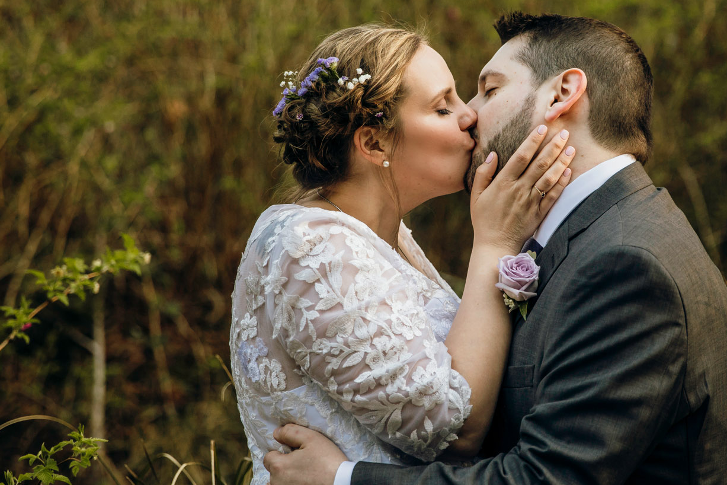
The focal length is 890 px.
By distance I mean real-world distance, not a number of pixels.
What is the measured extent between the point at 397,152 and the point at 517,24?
20.4 inches

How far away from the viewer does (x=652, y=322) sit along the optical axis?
1.83 metres

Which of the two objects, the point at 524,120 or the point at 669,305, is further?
the point at 524,120

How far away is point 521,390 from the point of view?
6.94 feet

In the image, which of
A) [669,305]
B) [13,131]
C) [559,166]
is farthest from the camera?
[13,131]

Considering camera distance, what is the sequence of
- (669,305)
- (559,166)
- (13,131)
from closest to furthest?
(669,305) < (559,166) < (13,131)

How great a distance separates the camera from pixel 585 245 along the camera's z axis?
2048 millimetres

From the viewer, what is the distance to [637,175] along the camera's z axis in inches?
86.9

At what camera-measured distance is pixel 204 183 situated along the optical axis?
18.9ft

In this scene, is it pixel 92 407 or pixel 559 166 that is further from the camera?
pixel 92 407

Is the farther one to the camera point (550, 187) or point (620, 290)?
point (550, 187)

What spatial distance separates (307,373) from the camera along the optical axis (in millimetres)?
2189

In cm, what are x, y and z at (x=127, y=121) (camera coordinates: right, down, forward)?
(-151, -78, 590)

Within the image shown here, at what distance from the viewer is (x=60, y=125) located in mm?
5442

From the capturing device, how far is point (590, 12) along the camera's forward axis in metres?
6.02

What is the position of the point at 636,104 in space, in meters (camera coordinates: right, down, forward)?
(0.74, -0.37, 2.35)

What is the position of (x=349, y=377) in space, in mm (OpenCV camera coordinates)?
(-29, 309, 2060)

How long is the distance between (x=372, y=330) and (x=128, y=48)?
177 inches

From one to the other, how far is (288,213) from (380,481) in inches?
28.6

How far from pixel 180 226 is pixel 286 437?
3.66 m

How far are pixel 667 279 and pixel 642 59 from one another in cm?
81

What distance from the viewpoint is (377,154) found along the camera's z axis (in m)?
2.53

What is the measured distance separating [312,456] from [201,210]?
381 centimetres
